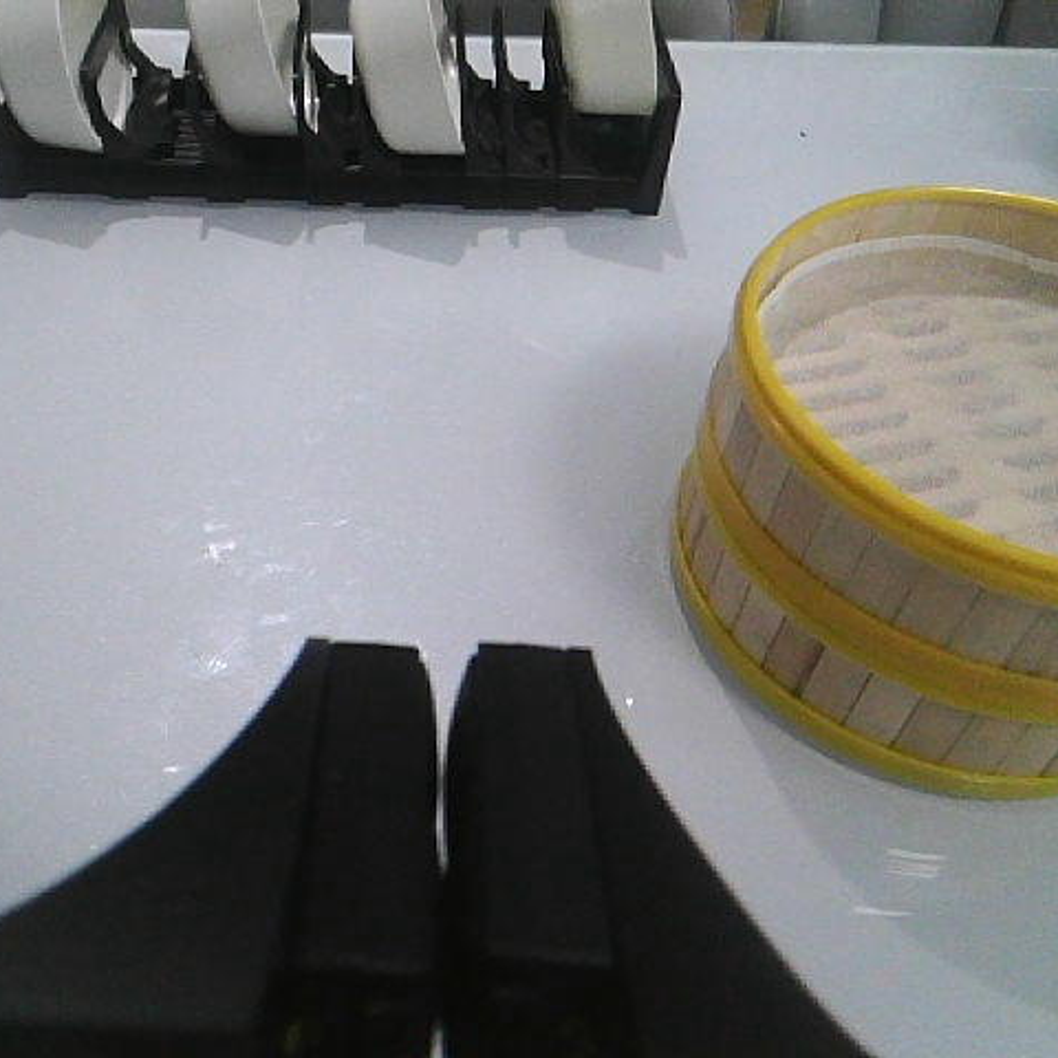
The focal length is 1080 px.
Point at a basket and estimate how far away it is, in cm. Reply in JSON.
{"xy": [911, 527], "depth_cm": 33.8}
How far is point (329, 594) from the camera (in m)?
0.46
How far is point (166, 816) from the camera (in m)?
0.08
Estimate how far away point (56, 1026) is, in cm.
6.1
